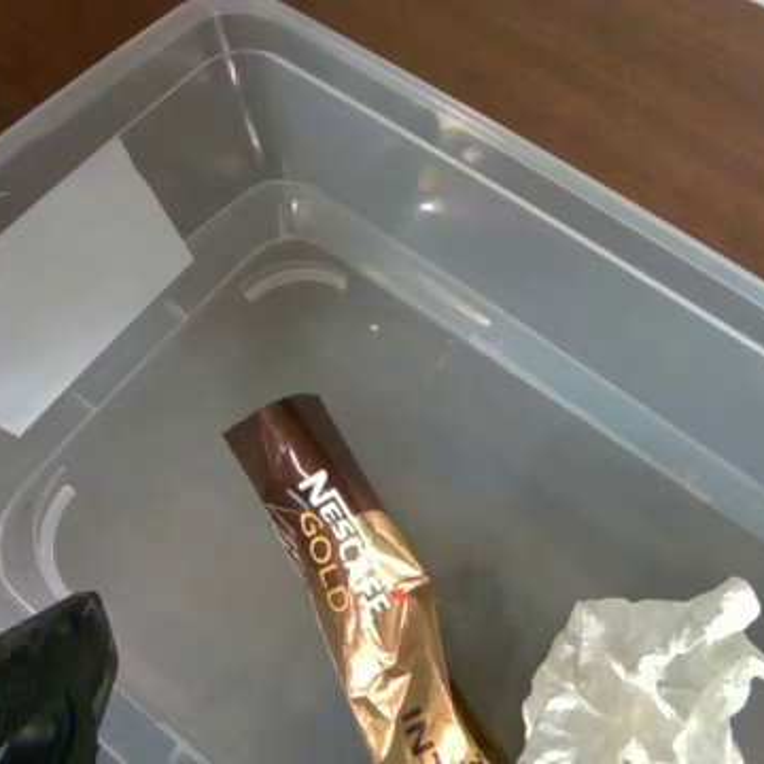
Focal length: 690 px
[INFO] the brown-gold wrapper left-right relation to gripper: left
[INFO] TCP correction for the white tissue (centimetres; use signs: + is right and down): 5, 7
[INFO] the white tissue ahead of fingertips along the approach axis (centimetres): 6
